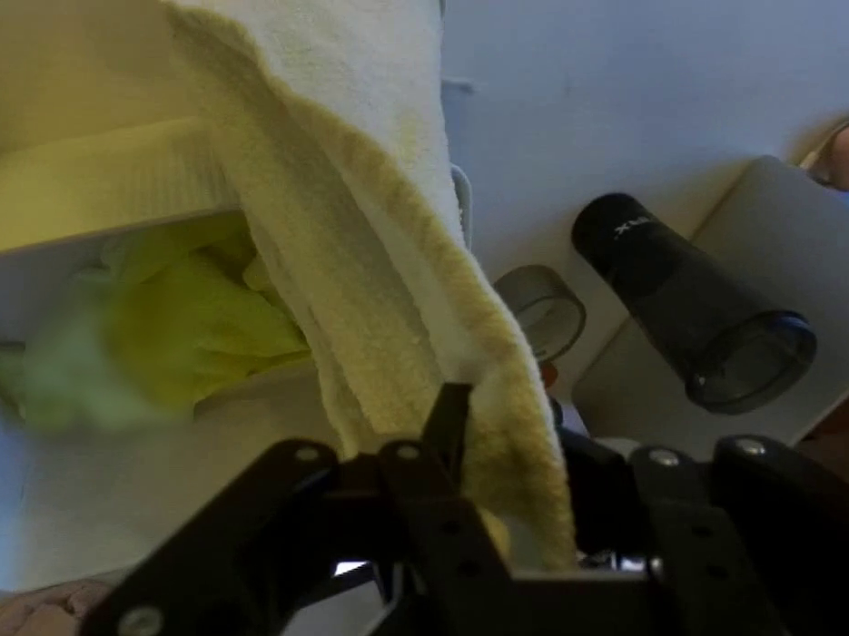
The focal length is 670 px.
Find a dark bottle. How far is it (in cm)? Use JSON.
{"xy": [732, 341], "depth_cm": 45.7}
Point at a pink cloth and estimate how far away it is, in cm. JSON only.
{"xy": [30, 627], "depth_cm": 78.5}
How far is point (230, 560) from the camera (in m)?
0.10
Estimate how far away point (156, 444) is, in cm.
60.9
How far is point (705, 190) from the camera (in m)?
0.62
